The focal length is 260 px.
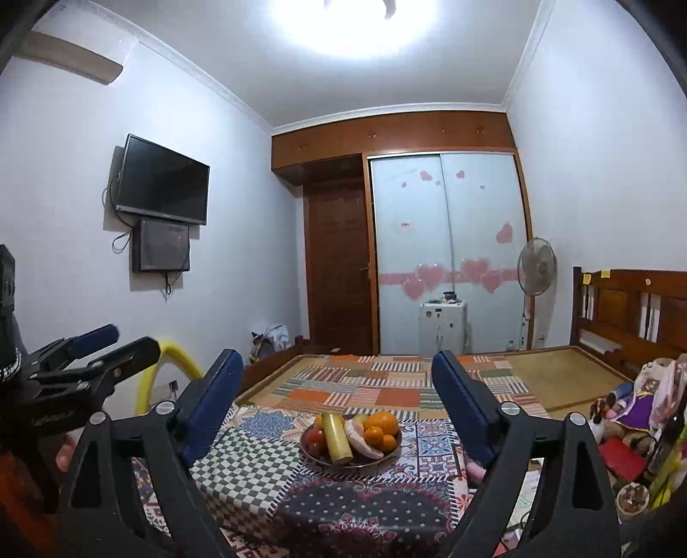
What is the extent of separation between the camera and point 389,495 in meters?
0.31

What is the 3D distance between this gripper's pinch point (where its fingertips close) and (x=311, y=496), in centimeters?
34.1

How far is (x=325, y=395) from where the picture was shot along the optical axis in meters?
1.11

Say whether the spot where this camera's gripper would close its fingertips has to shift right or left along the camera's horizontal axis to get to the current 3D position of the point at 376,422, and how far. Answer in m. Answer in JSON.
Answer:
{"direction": "right", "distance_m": 0.075}

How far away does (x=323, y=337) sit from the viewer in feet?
10.71

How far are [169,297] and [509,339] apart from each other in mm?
2722

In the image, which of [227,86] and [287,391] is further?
[227,86]

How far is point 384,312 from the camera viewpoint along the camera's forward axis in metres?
2.42

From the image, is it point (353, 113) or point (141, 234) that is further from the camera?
point (353, 113)

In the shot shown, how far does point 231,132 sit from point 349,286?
2105mm

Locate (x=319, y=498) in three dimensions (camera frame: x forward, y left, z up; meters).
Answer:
(0.305, 0.025, -0.323)

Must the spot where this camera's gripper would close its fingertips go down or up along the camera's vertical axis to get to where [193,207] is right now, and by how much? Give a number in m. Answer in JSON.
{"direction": "up", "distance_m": 0.545}

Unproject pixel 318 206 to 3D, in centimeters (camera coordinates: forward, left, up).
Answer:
(320.5, 21.6, 97.7)

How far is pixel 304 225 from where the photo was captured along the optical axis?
3260 mm

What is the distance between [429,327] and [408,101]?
2143 millimetres

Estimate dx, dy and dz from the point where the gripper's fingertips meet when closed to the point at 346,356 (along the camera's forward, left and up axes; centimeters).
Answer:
(152.6, -6.8, -42.0)

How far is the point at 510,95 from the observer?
5.260ft

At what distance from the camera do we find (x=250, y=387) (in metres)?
1.16

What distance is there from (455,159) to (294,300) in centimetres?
236.4

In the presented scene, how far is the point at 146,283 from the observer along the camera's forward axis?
123.2 cm

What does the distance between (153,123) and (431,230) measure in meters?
2.35

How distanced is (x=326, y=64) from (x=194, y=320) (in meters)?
2.16

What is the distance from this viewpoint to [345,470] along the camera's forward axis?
1.240 feet

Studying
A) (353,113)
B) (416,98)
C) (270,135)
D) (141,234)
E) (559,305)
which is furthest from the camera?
(270,135)

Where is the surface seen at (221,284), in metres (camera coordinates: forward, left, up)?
(1.906, 0.871, 0.007)

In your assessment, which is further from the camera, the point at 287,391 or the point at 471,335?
the point at 471,335

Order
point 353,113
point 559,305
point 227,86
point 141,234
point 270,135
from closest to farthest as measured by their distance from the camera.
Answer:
point 141,234
point 559,305
point 227,86
point 353,113
point 270,135
